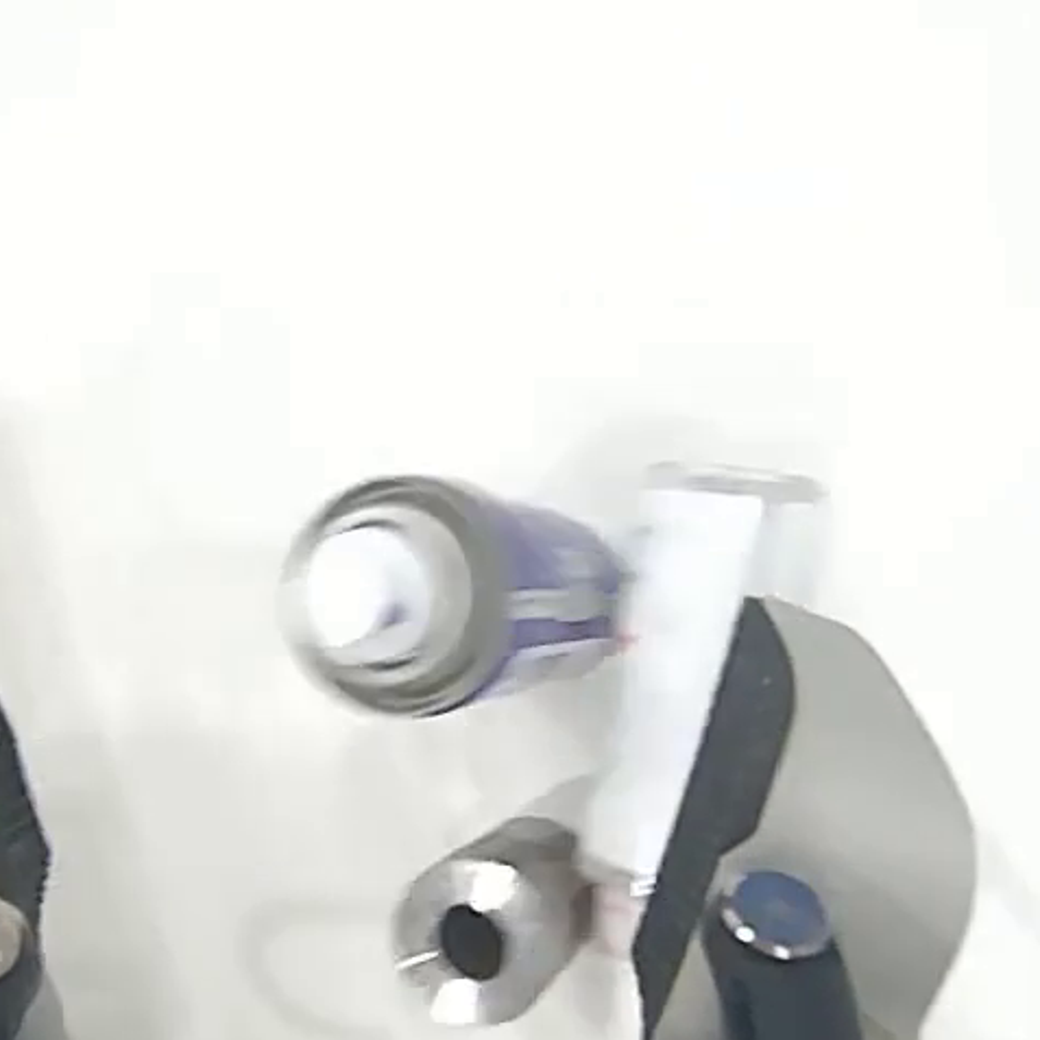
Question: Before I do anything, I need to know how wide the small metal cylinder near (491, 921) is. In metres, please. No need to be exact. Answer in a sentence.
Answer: The small metal cylinder near (491, 921) has a width of 0.05 m.

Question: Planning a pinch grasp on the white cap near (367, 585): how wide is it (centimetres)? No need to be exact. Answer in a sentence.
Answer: The white cap near (367, 585) is approximately 2 cm in width.

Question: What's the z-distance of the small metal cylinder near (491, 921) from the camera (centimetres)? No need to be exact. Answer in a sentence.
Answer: Looking through the camera, the small metal cylinder near (491, 921) is about 23 cm away.

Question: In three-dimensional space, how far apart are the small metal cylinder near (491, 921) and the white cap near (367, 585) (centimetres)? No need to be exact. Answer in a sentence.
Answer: The real-world distance between the small metal cylinder near (491, 921) and the white cap near (367, 585) is approximately 10 cm.

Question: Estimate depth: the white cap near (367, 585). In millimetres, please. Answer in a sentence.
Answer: Looking through the camera, the white cap near (367, 585) is about 171 mm away.

